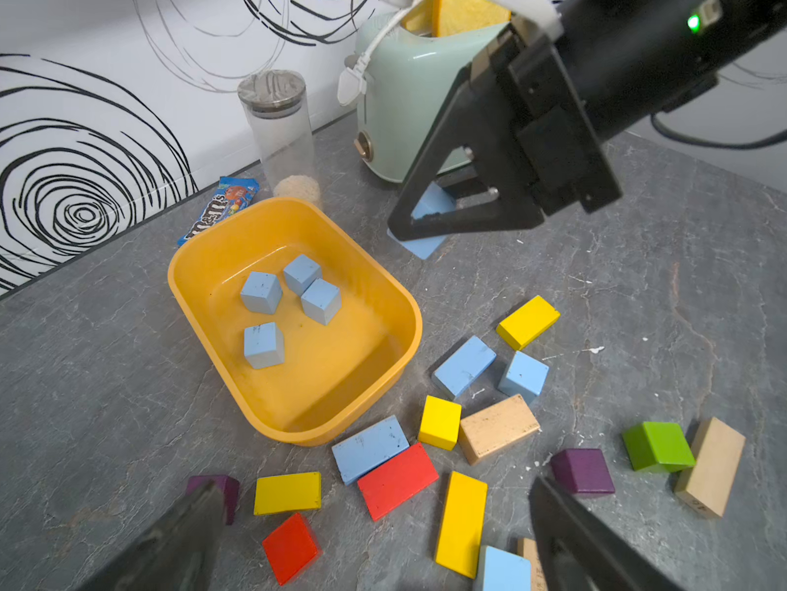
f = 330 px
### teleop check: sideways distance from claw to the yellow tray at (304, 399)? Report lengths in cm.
6.7 centimetres left, roughly.

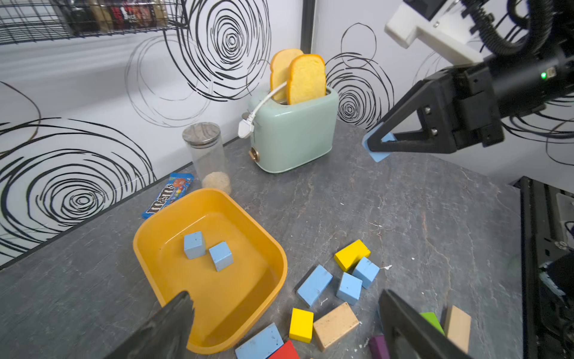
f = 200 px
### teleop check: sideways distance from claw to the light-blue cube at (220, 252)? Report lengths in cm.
11.1 centimetres left, roughly.

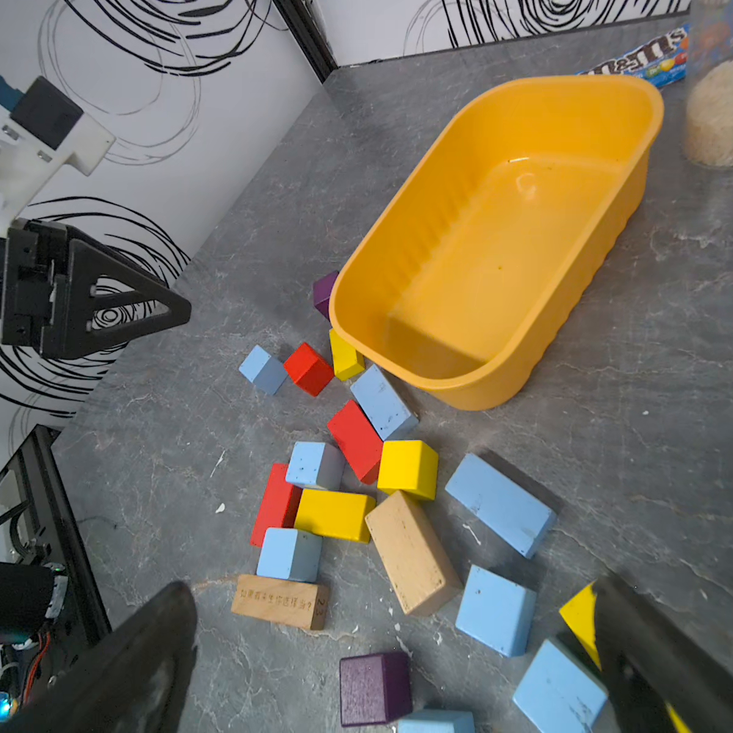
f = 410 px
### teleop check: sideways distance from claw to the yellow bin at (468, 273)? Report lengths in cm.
6.1 centimetres right, roughly.

